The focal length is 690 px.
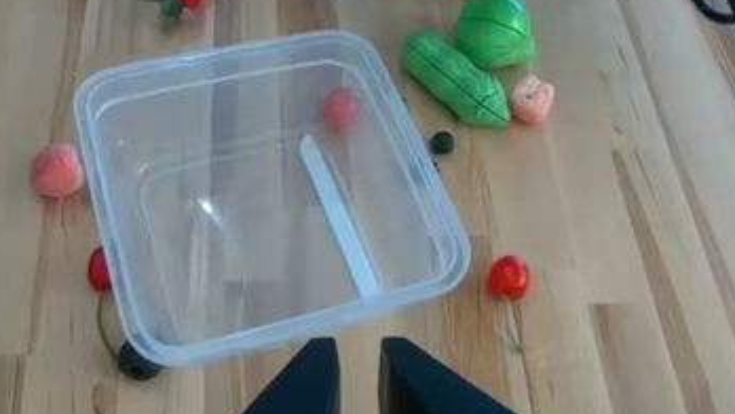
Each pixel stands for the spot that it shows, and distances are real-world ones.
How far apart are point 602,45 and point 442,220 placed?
0.751 feet

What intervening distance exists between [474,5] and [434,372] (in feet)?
1.408

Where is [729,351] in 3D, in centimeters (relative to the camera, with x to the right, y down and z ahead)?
(21.2, 8.6, 42.2)

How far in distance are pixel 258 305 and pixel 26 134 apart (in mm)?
178

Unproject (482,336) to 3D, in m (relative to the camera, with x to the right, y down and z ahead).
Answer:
(0.064, 0.074, 0.394)

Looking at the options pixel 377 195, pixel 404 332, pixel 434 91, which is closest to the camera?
pixel 404 332

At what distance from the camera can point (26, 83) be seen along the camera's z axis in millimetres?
415

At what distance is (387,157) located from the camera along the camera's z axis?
1.409 feet

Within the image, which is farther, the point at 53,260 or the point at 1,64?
the point at 1,64

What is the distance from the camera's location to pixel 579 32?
20.91 inches

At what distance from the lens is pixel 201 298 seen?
0.370 metres

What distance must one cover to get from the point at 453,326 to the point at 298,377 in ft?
1.032

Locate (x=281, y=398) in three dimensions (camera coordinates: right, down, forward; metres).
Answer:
(-0.010, 0.023, 0.080)

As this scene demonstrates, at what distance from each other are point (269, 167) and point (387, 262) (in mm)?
93

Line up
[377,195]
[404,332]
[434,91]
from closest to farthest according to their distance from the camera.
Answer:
[404,332] → [377,195] → [434,91]

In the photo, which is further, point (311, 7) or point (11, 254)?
point (311, 7)

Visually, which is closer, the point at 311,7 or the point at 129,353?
the point at 129,353

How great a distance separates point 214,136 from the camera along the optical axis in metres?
0.422

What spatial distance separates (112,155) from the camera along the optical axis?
40.2cm

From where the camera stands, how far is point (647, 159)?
48.3 centimetres

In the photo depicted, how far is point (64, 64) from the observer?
0.427 metres

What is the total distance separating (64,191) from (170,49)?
12.4 centimetres

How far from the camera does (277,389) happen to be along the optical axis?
0.082 meters
